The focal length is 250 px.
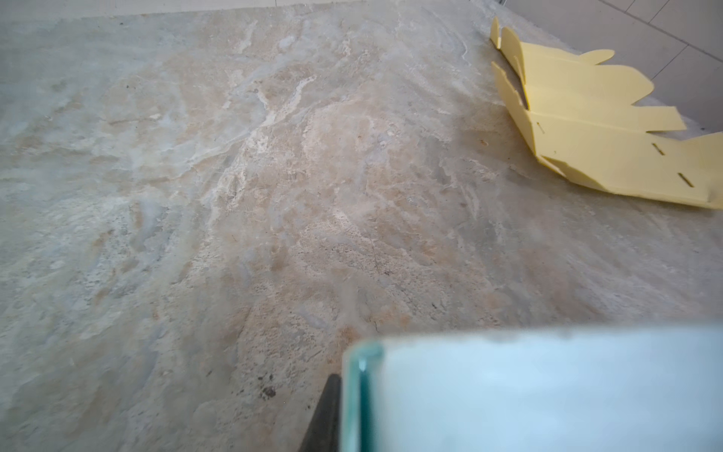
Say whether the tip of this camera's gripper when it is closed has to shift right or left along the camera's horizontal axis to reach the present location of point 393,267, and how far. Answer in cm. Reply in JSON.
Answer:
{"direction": "right", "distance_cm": 2.9}

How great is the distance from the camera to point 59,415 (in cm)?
10.6

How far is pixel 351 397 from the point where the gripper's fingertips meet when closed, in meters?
0.029

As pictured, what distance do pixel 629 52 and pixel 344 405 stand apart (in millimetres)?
653

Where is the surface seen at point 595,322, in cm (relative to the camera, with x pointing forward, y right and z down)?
(16.4, 16.1, 5.0)

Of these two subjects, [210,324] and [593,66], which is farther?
[593,66]

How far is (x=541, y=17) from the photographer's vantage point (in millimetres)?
488

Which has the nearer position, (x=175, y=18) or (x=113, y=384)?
(x=113, y=384)

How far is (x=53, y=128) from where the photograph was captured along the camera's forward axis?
0.181m

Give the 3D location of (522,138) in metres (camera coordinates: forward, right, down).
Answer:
(0.259, 0.178, -0.098)

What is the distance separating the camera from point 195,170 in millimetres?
179

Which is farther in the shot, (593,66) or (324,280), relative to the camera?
(593,66)

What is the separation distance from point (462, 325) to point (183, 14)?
409 mm

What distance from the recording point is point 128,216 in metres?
0.155

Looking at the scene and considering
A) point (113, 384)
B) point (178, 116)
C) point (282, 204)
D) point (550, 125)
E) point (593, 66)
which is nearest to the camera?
point (113, 384)

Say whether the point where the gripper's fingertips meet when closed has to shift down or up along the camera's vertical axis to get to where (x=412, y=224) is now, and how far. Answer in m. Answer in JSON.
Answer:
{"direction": "up", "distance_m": 0.061}

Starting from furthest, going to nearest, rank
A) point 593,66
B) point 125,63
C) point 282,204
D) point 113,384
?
point 593,66, point 125,63, point 282,204, point 113,384

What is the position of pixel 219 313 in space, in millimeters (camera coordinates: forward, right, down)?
(135, -69, 36)

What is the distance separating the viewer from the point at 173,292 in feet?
0.449

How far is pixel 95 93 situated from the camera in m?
0.204

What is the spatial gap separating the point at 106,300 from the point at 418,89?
311mm

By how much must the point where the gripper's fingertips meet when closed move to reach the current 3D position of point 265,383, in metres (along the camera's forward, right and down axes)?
(0.028, -0.039, 0.013)

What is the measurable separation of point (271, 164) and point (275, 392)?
0.144m

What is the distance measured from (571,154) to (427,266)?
21.6cm

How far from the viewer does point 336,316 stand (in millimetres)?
143

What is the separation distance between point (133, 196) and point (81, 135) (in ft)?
0.237

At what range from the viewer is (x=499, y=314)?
0.157 meters
